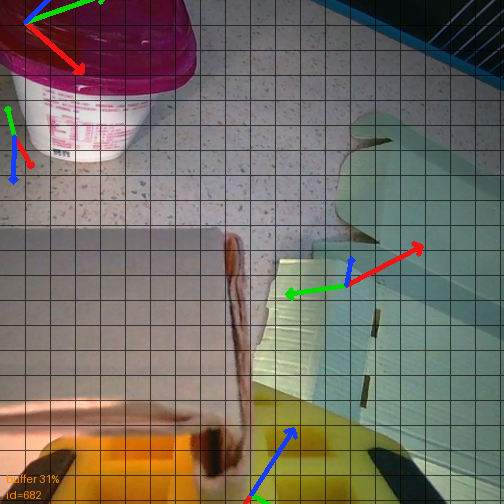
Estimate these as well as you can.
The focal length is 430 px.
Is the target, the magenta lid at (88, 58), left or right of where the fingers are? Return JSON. {"value": "left"}
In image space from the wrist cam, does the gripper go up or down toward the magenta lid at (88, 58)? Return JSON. {"value": "up"}
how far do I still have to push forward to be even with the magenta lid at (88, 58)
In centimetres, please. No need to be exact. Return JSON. {"value_cm": 13}
